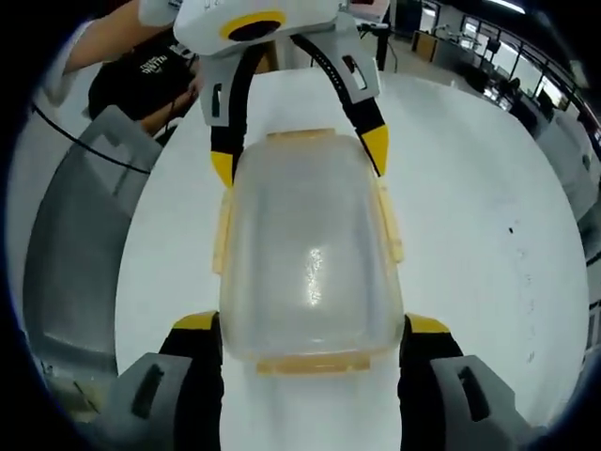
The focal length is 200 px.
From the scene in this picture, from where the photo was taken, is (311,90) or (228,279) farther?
(311,90)

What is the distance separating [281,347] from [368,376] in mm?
97

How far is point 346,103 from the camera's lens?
0.114 meters

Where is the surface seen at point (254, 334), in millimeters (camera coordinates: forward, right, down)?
(110, -34, 67)

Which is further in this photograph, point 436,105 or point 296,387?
point 436,105

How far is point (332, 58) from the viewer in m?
0.092

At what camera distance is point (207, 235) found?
20.5 cm

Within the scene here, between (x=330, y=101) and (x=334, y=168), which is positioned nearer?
(x=334, y=168)

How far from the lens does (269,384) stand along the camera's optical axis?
13.7 cm

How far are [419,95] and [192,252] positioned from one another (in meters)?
0.535

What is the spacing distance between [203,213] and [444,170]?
33.0 cm

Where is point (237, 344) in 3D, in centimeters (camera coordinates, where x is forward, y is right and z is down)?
(10.6, -4.5, 7.4)

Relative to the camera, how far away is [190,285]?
0.181 meters

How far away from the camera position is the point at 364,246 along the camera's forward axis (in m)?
0.130

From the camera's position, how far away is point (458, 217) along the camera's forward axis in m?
0.196

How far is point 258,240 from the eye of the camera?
14.1 cm

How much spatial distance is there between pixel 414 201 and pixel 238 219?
0.191 meters

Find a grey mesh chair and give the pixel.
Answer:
(70,272)
